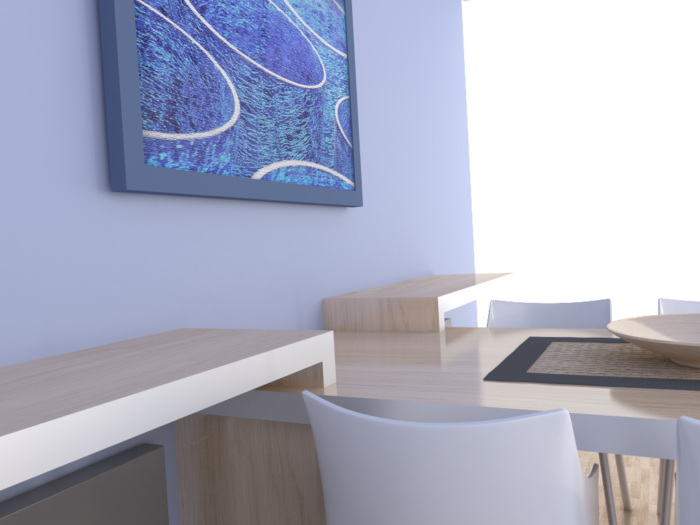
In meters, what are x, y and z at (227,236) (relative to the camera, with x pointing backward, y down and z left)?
(-1.82, -0.08, 0.37)

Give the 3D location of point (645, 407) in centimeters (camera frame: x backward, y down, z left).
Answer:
(-109, 26, -53)

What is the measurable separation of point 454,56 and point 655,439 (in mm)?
3410

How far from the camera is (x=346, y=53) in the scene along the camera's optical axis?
95.3 inches

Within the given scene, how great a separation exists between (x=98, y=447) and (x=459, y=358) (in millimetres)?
1024

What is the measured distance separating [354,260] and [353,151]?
1.50ft

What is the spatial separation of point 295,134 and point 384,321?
735 mm

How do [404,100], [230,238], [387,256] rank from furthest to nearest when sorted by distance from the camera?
[404,100], [387,256], [230,238]

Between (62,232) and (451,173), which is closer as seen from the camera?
(62,232)

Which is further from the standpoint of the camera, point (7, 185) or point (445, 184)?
point (445, 184)

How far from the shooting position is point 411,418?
48.1 inches

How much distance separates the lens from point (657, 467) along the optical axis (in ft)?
8.61

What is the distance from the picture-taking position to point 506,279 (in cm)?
308

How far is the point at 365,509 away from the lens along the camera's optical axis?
99cm

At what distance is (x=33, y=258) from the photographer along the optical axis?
1250 millimetres

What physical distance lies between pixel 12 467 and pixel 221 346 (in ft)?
1.92

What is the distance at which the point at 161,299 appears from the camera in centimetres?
157

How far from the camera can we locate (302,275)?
2.19m

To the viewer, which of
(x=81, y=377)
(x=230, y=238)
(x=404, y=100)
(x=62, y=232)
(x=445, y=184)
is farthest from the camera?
(x=445, y=184)

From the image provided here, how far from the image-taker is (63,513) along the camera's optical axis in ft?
3.94

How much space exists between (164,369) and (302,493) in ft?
1.80

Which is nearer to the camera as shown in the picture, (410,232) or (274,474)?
(274,474)

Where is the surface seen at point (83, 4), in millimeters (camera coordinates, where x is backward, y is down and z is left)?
(-1385, -589, 608)
